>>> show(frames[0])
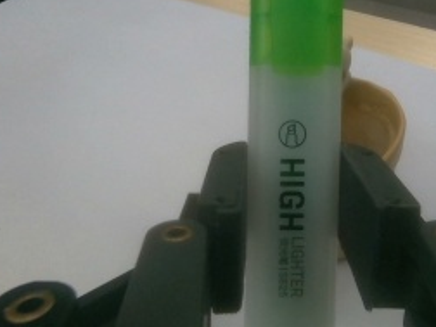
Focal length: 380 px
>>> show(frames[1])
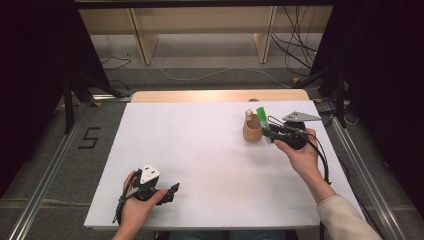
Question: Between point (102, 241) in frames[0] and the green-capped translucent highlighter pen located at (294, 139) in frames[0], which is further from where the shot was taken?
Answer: point (102, 241) in frames[0]

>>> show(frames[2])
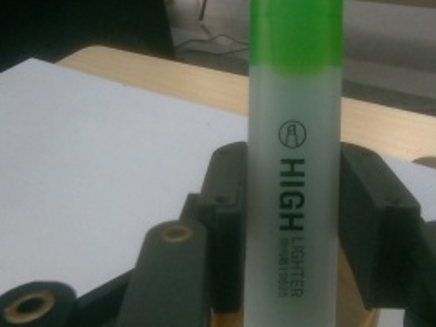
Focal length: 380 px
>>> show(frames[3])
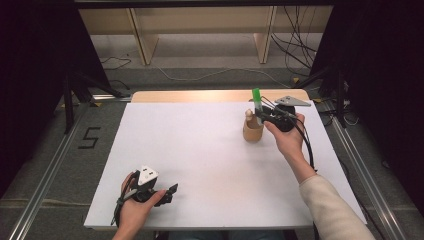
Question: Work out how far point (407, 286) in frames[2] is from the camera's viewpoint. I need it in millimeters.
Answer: 72 mm

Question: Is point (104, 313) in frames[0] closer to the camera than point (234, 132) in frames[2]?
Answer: yes

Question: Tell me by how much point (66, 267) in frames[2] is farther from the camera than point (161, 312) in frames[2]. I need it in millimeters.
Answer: 225 mm

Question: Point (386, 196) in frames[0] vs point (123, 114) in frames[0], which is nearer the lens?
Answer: point (386, 196) in frames[0]

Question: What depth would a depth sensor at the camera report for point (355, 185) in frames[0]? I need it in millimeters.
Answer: 82 mm

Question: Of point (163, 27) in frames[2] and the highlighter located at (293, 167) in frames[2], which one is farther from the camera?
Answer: point (163, 27) in frames[2]

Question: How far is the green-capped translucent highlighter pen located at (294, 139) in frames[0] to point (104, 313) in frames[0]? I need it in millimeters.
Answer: 53 mm

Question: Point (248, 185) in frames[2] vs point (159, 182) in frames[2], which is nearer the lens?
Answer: point (248, 185) in frames[2]

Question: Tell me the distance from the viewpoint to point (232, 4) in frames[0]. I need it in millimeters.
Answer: 475 mm

